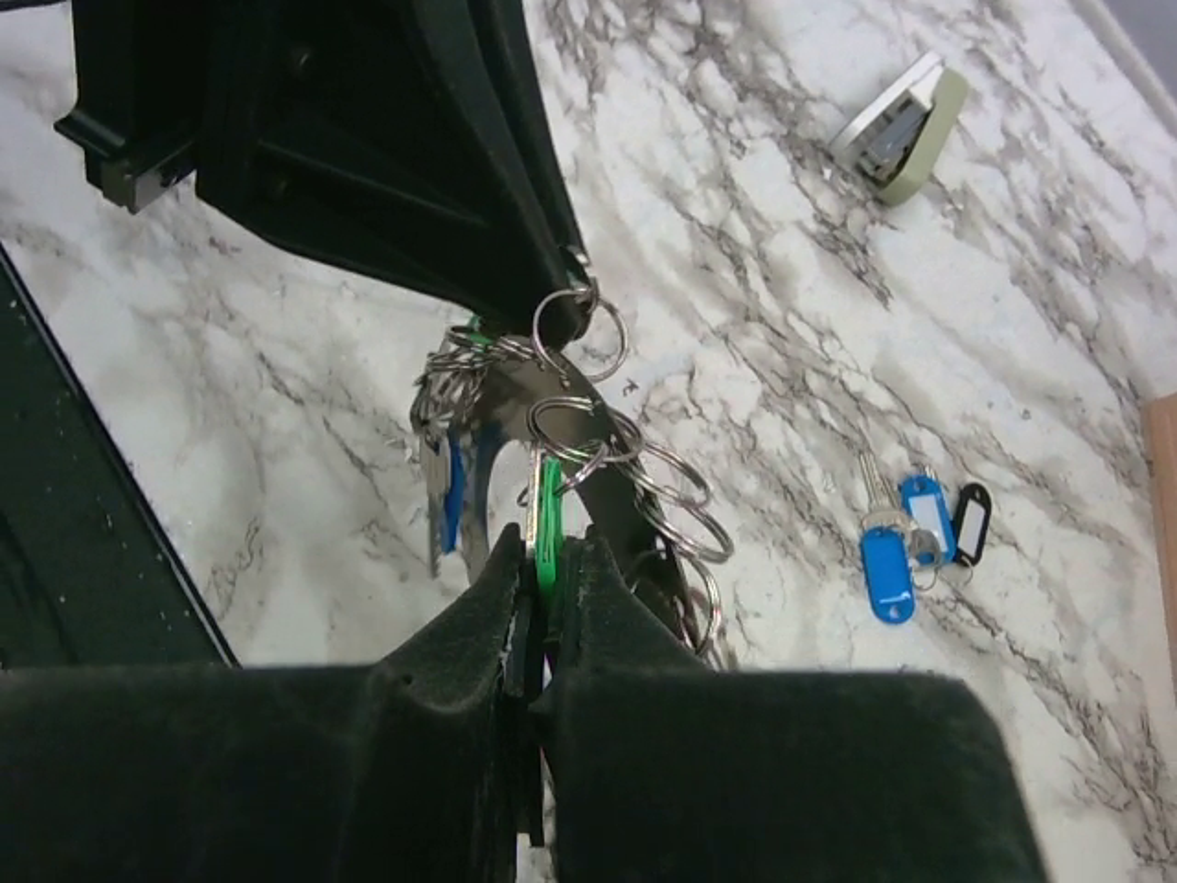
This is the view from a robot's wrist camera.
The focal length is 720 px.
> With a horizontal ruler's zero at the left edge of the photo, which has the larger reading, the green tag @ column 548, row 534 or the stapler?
the stapler
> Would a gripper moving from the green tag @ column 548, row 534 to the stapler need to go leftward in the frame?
no
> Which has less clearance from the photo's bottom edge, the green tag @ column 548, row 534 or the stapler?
the green tag
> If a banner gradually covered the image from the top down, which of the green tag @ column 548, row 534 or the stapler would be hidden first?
the stapler
